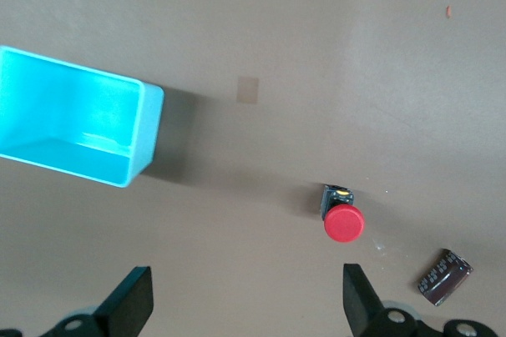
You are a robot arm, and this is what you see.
**Is the arm lined up on the red button, give or take 4 cm?
A) No B) Yes**
A

**If we only count the gripper's forward direction, how far is the red button from the fingertips?
A) 14 cm B) 2 cm C) 4 cm D) 8 cm**
A

